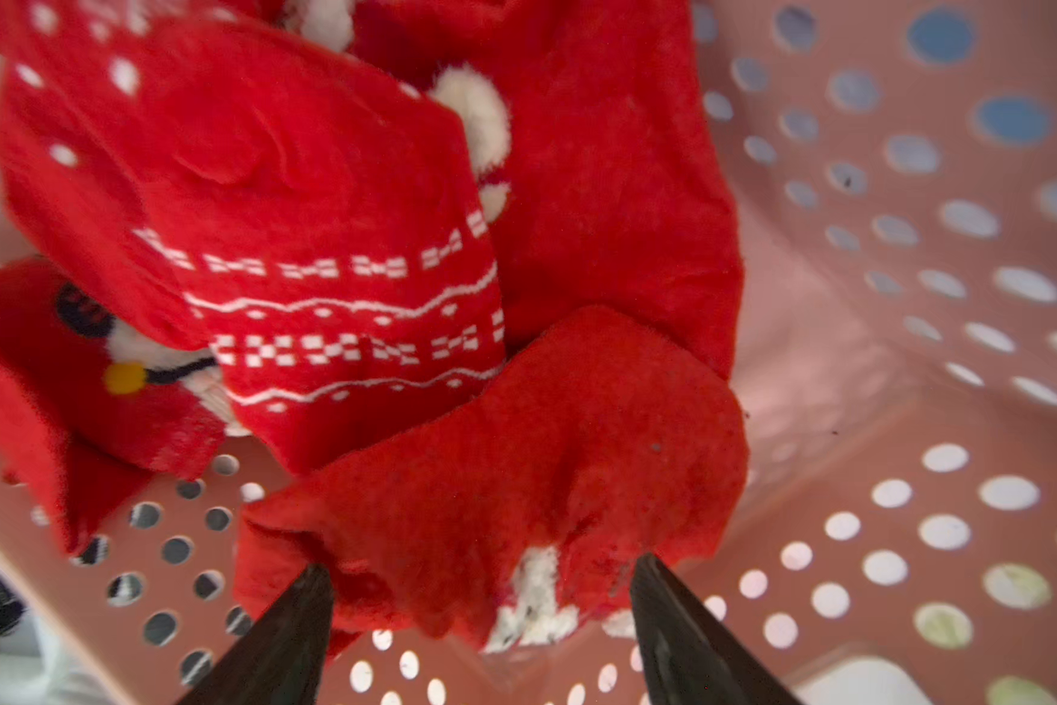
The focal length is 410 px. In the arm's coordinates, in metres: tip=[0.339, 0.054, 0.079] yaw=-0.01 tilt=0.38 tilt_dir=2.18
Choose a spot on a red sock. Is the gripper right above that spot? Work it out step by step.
Red sock: at (500, 474)
Where the gripper would land: (479, 584)
Gap right in the image ≈ 0.004 m
Gap up in the image ≈ 0.024 m
Image right, in the arm's axes = (cos(yaw), sin(yaw)) = (cos(-0.01), sin(-0.01)) = (1.000, -0.010)
Image up, in the arm's axes = (-sin(yaw), cos(yaw)) = (0.010, 1.000)
Move = gap right × image right + gap up × image up = 0.004 × (1.000, -0.010) + 0.024 × (0.010, 1.000) = (0.004, 0.024) m
Goal = tip + move = (0.339, 0.054) + (0.004, 0.024) = (0.343, 0.078) m
Length of the move = √(0.004² + 0.024²) = 0.024 m
Lined up (within 0.02 m)? 0.024 ≥ 0.02, so no
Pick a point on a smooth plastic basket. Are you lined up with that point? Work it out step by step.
Smooth plastic basket: at (811, 369)
Where the gripper would land: (479, 584)
Gap right in the image ≈ 0.093 m
Gap up in the image ≈ 0.041 m
Image right, in the arm's axes = (cos(yaw), sin(yaw)) = (cos(-0.01), sin(-0.01)) = (1.000, -0.010)
Image up, in the arm's axes = (-sin(yaw), cos(yaw)) = (0.010, 1.000)
Move = gap right × image right + gap up × image up = 0.093 × (1.000, -0.010) + 0.041 × (0.010, 1.000) = (0.093, 0.040) m
Goal = tip + move = (0.339, 0.054) + (0.093, 0.040) = (0.432, 0.094) m
Length of the move = √(0.093² + 0.040²) = 0.101 m
Lined up (within 0.02 m)? 0.101 ≥ 0.02, so no
